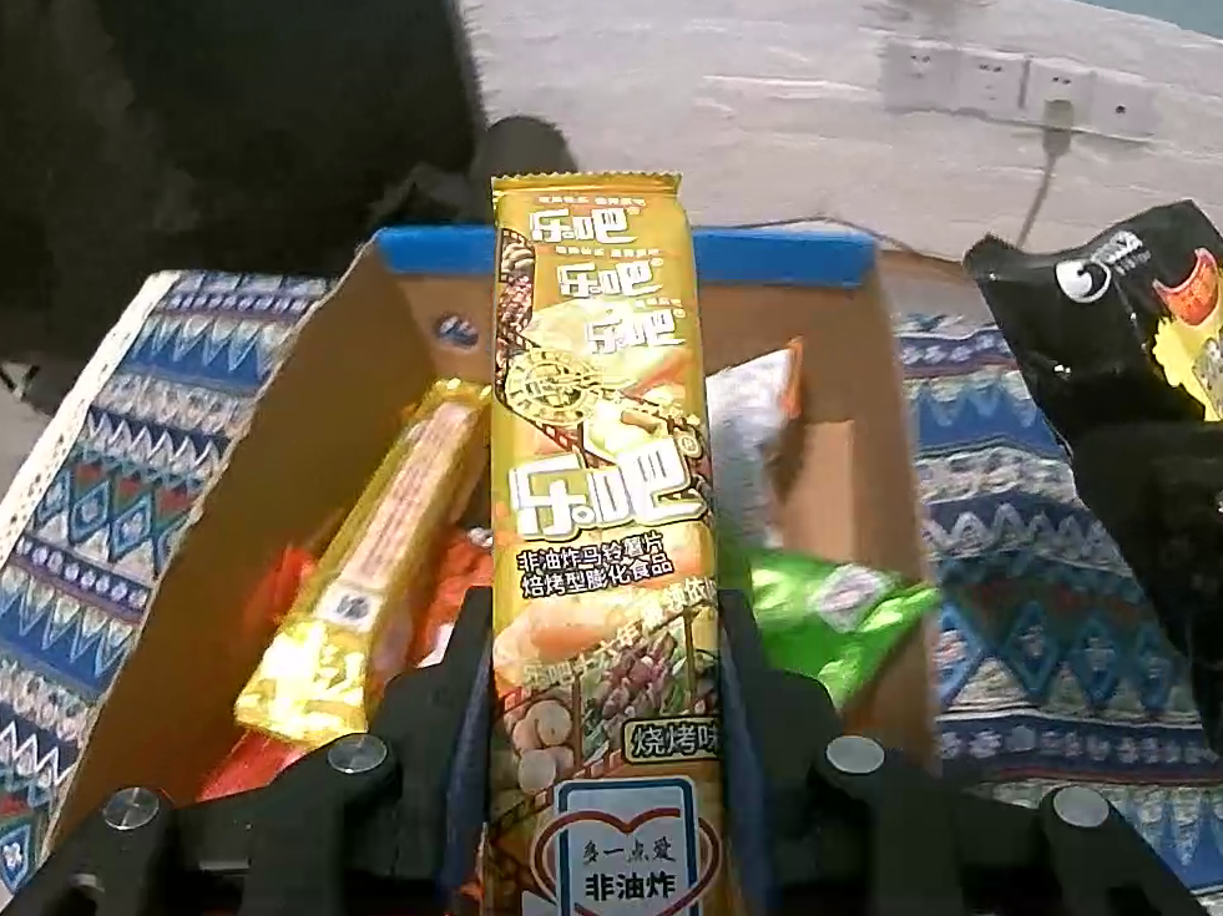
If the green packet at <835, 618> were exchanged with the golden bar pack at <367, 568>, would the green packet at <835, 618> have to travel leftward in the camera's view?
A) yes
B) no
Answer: A)
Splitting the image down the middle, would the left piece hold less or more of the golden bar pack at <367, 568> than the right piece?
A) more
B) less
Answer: A)
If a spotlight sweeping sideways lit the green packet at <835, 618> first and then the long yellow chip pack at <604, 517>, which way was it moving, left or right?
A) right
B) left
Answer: B)
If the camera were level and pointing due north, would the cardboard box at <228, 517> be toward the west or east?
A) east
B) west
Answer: B)
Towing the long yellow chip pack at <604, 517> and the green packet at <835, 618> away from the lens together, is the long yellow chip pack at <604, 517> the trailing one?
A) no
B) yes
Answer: B)
